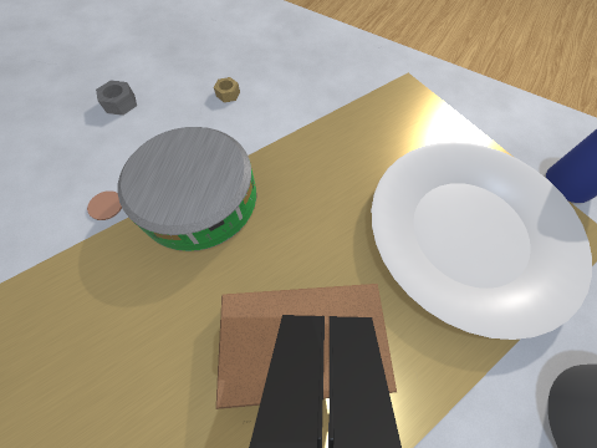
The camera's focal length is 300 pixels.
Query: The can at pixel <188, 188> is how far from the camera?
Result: 19.2 centimetres
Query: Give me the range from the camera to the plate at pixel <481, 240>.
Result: 20.7 centimetres
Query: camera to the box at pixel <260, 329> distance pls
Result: 16.7 centimetres
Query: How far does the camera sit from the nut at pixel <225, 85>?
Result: 27.9 centimetres
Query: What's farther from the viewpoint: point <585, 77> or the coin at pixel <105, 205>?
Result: Point <585, 77>
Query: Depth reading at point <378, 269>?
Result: 20.3 centimetres
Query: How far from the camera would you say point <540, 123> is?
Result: 26.4 centimetres
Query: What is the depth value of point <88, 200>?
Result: 23.1 centimetres
